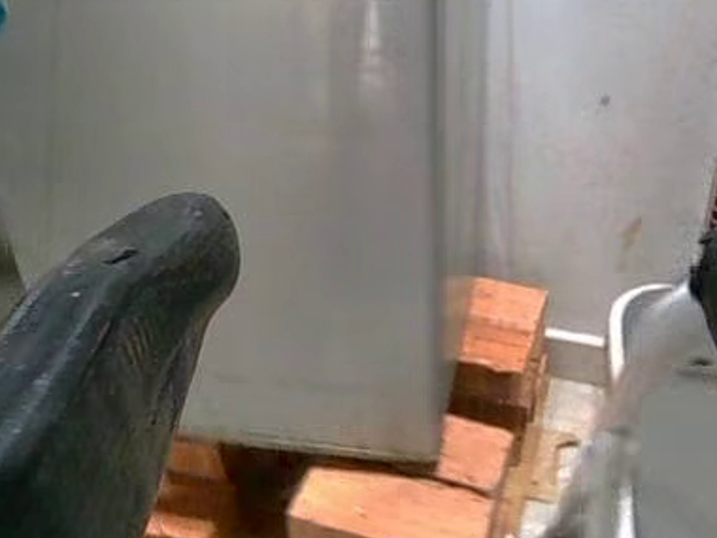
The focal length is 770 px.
- Is the spot at (419, 110) further back in the scene than the spot at (63, 291)? (Y/N)
= Y.
- Give an estimate of the distance between the spot at (563, 184) and the spot at (542, 325). Give it in inches. Digits only.
= 8.3
- What's the distance from my viewpoint to the spot at (563, 184), in inches? Digits only.
= 40.6
- what depth is the spot at (417, 372) at
Give it in inches. Digits only.
= 30.0
- what is distance between the spot at (63, 291) and the spot at (419, 110)
Give it in inches. Digits only.
= 21.5
- What is the true 3D distance from the spot at (574, 14) to the spot at (417, 372), in inches? Digits only.
= 19.1
- For my depth test, please say which of the spot at (574, 14) and the spot at (525, 278) is the farther object.
= spot at (525, 278)
- Report the depth value at the spot at (542, 325). Give it in inches. Digits only.
= 43.3
